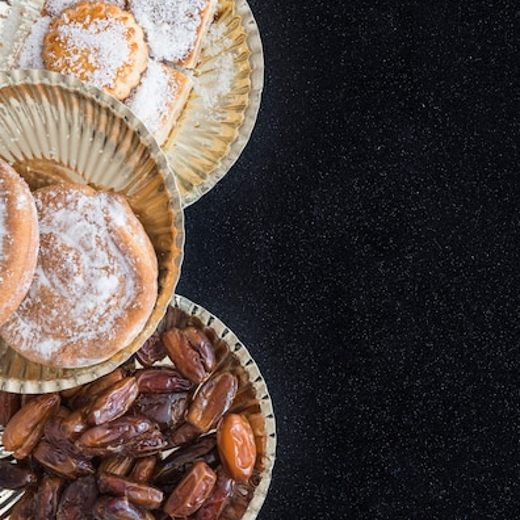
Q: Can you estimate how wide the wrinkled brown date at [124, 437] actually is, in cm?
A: Approximately 1.8 cm
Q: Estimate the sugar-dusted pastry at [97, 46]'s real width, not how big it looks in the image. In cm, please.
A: Approximately 5.3 cm
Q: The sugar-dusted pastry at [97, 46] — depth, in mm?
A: Approximately 765 mm
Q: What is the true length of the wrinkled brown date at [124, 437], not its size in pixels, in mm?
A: Approximately 43 mm
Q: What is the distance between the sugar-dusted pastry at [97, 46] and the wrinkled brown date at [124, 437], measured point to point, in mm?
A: Approximately 198 mm
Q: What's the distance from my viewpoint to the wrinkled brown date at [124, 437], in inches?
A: Approximately 30.0 in
